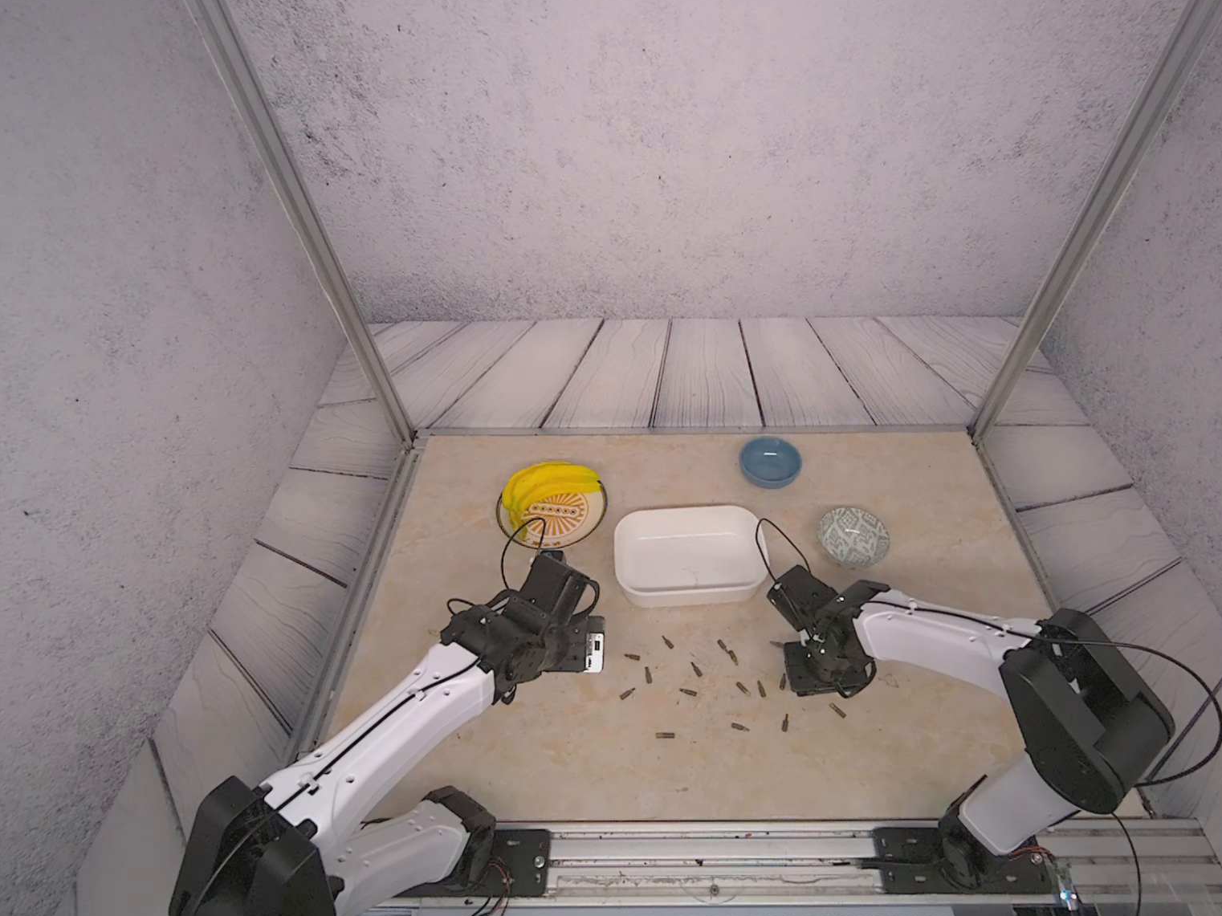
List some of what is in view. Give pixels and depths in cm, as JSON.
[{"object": "green patterned bowl", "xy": [852, 538], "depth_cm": 105.0}, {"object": "yellow bananas", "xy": [526, 485], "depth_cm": 107.4}, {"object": "blue bowl", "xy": [765, 462], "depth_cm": 115.5}]
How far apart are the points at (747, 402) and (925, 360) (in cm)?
34.2
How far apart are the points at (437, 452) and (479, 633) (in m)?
0.738
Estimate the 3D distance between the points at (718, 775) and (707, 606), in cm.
25.0
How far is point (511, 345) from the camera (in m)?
1.122
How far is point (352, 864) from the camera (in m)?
0.494
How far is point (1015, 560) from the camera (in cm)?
104.0
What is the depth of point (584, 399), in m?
1.213
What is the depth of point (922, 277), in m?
1.018
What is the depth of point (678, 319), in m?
1.082
